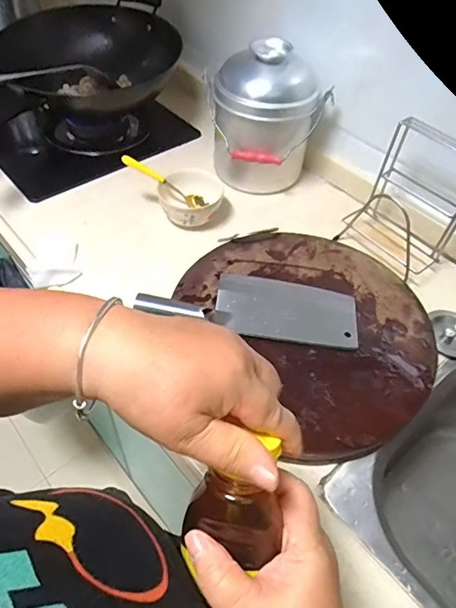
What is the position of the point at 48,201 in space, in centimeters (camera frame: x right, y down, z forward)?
(-34.5, -19.6, 87.0)

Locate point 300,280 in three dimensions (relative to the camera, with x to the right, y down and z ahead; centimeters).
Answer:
(11.2, -3.7, 70.6)

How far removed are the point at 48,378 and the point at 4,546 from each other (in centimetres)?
7.6

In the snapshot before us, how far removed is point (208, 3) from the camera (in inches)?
39.82

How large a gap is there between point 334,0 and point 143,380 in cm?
85.8

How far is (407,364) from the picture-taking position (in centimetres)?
61.6

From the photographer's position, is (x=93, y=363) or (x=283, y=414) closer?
(x=93, y=363)

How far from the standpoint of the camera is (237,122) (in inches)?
33.05

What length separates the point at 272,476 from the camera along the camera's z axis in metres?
0.23

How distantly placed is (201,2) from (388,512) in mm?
1109

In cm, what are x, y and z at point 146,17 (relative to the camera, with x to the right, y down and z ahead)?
(-19.8, -70.2, 111.0)

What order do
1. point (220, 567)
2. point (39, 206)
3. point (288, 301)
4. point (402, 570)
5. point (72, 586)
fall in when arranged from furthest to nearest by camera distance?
point (39, 206)
point (288, 301)
point (402, 570)
point (220, 567)
point (72, 586)

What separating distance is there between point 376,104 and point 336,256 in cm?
34.6

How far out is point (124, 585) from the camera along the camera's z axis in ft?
0.72

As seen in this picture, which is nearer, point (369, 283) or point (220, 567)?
point (220, 567)

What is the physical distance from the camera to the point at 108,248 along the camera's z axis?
0.80 metres

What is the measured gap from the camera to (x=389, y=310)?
2.218 feet

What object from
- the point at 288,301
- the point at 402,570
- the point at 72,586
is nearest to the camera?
the point at 72,586

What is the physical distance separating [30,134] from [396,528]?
139.5cm

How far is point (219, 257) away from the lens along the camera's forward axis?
2.375 feet

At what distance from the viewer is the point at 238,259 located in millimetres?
725

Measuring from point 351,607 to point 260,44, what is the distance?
85.5 centimetres
